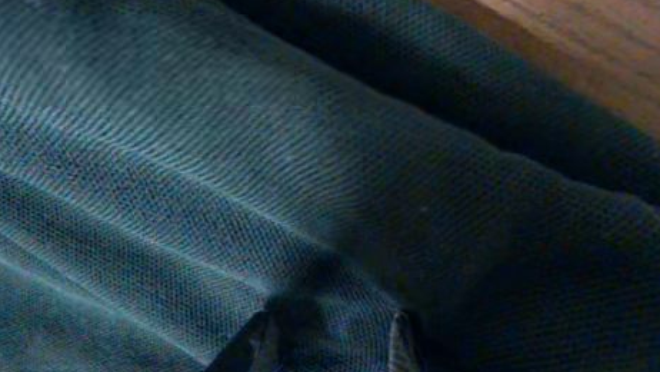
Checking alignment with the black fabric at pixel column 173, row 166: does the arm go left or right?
left
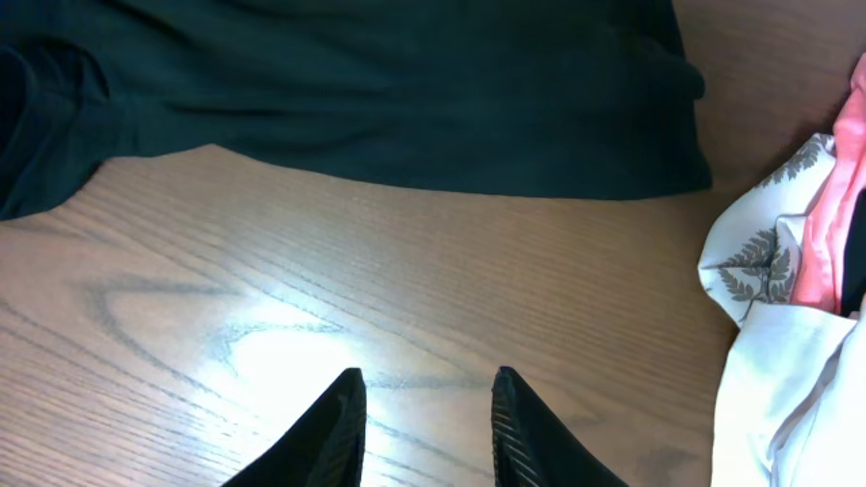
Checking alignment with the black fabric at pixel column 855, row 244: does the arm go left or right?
right
